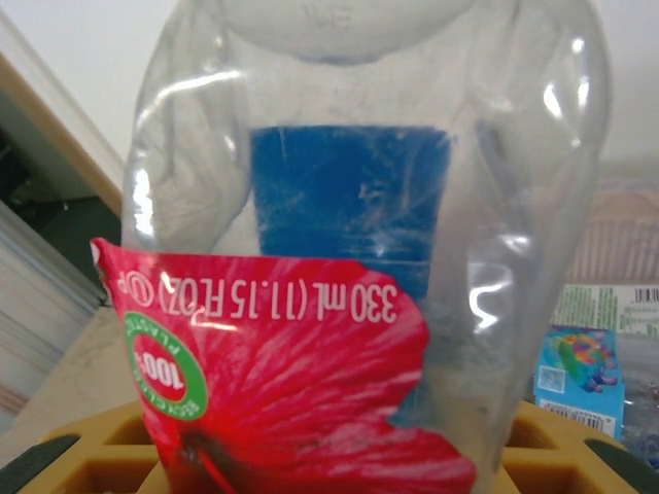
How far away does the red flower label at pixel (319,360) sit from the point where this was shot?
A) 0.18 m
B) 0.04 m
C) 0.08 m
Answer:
B)
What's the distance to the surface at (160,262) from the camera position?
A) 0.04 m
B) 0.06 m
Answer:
A)
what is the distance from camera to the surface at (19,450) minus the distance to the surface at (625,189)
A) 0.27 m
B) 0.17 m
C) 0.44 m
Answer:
C)
